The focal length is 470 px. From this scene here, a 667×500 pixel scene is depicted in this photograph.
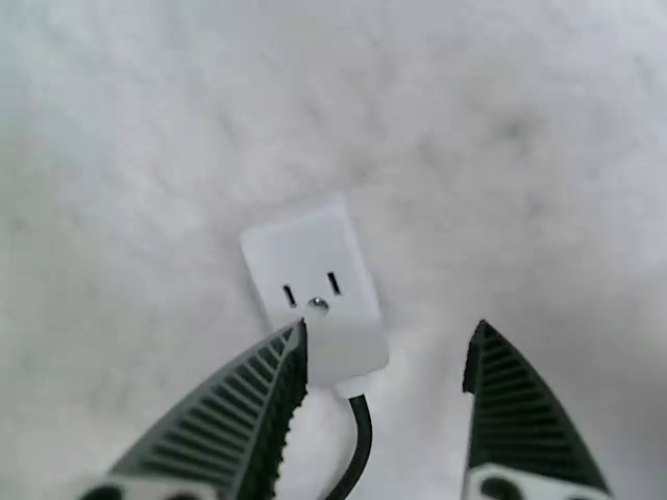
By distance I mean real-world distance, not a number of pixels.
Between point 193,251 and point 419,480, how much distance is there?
0.113 metres

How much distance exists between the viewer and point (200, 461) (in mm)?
82

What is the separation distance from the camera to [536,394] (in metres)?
0.092

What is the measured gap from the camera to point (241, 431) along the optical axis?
9.0 centimetres

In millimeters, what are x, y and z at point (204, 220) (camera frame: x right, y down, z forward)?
(-34, -7, 136)

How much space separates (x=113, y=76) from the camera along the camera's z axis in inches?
4.82

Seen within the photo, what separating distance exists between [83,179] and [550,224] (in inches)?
5.17

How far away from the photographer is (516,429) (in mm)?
85

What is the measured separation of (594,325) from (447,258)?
49 mm

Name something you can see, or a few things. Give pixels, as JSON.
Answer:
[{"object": "black cord", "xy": [359, 447]}]

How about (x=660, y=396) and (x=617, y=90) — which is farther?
(x=660, y=396)

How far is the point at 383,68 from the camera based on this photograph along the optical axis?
0.120m

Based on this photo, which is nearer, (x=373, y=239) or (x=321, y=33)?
(x=321, y=33)

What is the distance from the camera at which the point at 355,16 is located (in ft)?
0.379

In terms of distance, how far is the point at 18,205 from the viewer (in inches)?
5.36

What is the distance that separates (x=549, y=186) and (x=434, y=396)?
0.074 m

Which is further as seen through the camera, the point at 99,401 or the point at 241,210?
the point at 99,401

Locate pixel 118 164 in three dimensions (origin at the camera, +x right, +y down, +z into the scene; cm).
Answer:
(-5.6, -2.2, 13.1)
